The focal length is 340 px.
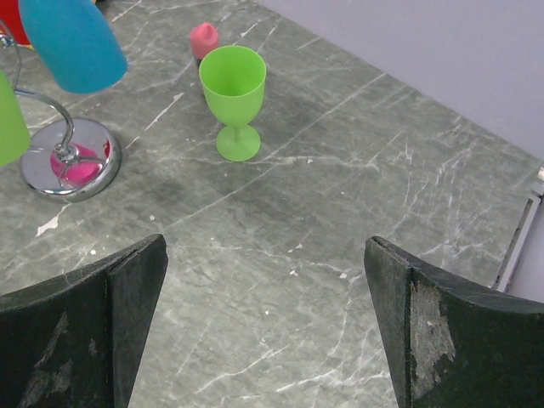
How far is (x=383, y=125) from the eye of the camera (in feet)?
1.959

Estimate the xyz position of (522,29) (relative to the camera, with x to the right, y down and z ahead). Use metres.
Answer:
(0.335, -0.236, 0.454)

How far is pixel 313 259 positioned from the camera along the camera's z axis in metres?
0.498

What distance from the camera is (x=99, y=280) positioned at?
0.299ft

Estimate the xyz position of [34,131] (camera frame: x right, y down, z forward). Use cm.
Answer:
(-40.5, -11.7, 54.9)

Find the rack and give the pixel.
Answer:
(50, 170)

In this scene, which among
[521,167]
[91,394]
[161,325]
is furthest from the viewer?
[521,167]

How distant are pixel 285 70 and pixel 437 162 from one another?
32.2 cm

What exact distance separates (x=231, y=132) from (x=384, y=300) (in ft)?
1.582

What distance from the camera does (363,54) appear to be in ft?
2.117

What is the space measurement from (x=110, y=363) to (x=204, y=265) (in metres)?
0.395

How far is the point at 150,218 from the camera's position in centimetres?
50.6

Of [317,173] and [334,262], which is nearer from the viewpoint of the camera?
[334,262]

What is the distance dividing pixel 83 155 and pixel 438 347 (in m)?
0.558

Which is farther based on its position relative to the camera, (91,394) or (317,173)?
(317,173)

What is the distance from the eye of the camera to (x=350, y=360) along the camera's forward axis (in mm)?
449

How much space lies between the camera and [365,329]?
0.466 metres

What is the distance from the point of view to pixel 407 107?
61.6 centimetres
